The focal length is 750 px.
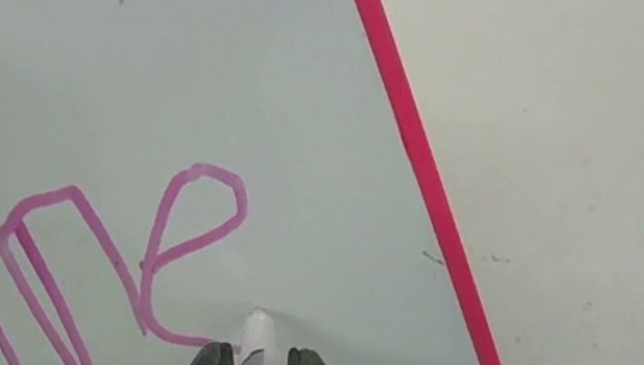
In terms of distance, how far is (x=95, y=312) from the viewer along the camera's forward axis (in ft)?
0.59

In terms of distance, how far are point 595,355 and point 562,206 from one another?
8.1 cm

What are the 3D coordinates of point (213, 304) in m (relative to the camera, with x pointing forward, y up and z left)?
(0.185, -0.031, 0.028)

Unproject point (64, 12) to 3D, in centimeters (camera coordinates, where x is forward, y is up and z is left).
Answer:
(16.5, 3.7, 5.7)

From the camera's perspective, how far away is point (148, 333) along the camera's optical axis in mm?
184

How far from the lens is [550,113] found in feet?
1.39

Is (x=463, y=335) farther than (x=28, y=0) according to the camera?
Yes

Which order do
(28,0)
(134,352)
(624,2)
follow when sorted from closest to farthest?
(28,0)
(134,352)
(624,2)

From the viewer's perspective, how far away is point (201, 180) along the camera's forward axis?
0.18 metres

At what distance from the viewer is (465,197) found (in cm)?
39.8

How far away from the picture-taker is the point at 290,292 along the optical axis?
0.19m

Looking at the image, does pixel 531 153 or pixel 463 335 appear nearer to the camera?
pixel 463 335

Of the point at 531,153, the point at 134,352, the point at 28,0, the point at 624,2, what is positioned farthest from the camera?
the point at 624,2

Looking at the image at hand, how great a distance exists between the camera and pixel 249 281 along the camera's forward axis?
0.18m

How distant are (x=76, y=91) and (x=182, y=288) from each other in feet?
0.17

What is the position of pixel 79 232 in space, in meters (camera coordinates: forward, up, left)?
(0.175, -0.012, 0.058)

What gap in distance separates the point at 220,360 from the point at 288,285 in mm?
59

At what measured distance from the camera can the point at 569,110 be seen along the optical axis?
426mm

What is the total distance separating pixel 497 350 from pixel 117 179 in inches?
9.01

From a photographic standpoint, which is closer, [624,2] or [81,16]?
[81,16]

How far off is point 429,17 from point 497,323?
196 millimetres

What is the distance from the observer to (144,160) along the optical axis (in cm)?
17.4

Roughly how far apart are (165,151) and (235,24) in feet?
0.11
